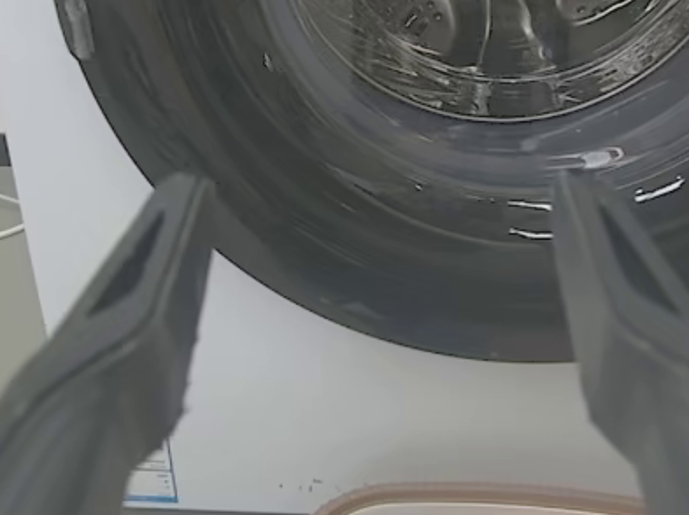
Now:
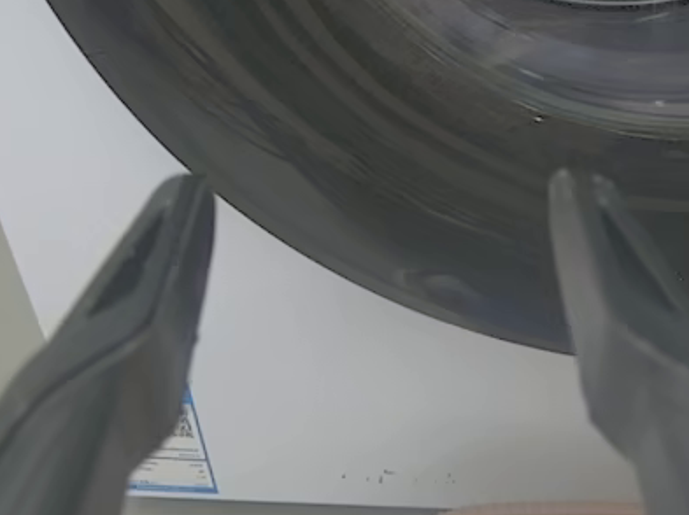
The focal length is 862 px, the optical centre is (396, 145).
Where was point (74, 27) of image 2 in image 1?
[114, 122]
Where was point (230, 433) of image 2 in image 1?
[193, 448]
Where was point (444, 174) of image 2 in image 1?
[360, 230]
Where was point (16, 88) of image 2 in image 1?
[60, 164]
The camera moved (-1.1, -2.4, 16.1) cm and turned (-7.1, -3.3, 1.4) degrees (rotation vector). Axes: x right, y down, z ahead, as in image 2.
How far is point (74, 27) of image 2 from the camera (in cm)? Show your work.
Match in image 1: (114, 122)
Lens distortion: small
Without the rotation = (114, 122) rotated by (7.1, 3.3, -1.4) degrees = (164, 22)
Parallax in x = 164 − 74 = 90 px
Pixels from centre = 164 − 396 = -232 px
Depth = (focal length × move right − pixels from centre × move ahead) ÷ parallax = (862 × (-1.1) − (-232) × 16.1) ÷ 90 = (-948.2 − (-3735.2)) ÷ 90 = 2787 ÷ 90 = 31.0 cm
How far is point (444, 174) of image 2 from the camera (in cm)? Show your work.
Match in image 1: (360, 230)
Lens distortion: small
Without the rotation = (360, 230) rotated by (7.1, 3.3, -1.4) degrees = (411, 123)
Parallax in y = 123 − 174 = -51 px
Pixels from centre = 123 − 145 = -22 px
Depth = (focal length × move down − pixels from centre × move ahead) ÷ parallax = (862 × (-2.4) − (-22) × 16.1) ÷ (-51) = (-2068.8 − (-354.2)) ÷ (-51) = -1714.6 ÷ (-51) = 33.6 cm
